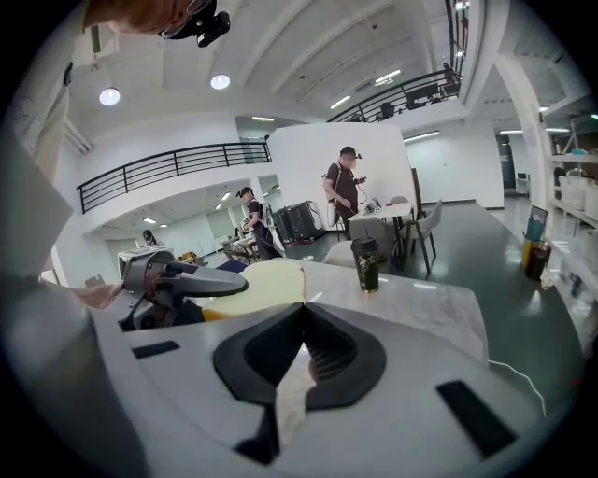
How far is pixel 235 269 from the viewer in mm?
996

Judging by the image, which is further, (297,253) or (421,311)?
(297,253)

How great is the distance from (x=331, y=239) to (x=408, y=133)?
364.6 cm

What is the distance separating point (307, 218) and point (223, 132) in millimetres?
3838

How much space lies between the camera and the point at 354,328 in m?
0.065

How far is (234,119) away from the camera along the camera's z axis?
11.848 feet

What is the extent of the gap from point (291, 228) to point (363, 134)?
2728 millimetres

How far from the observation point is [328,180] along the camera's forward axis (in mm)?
1745

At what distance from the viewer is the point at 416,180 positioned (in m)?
2.790

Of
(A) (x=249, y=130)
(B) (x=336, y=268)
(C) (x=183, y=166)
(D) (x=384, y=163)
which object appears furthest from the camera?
(A) (x=249, y=130)

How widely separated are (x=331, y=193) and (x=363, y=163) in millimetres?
1336

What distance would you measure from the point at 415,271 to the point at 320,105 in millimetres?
6716

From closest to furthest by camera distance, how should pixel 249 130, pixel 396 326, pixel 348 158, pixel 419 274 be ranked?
pixel 396 326 < pixel 419 274 < pixel 348 158 < pixel 249 130

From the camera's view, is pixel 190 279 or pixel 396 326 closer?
pixel 396 326

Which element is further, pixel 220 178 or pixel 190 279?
pixel 220 178

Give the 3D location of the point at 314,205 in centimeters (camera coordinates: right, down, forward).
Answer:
(34.7, -81.5, 368.2)

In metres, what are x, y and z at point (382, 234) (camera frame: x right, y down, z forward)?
(0.699, -0.015, 1.119)

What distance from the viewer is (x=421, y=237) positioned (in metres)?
1.207

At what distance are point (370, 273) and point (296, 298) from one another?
1.158 feet

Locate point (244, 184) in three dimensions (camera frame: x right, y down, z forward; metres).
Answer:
(-1.869, -1.715, 4.303)

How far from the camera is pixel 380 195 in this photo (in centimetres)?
242.9

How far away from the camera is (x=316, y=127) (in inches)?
111.88

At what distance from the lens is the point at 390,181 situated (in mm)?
2227
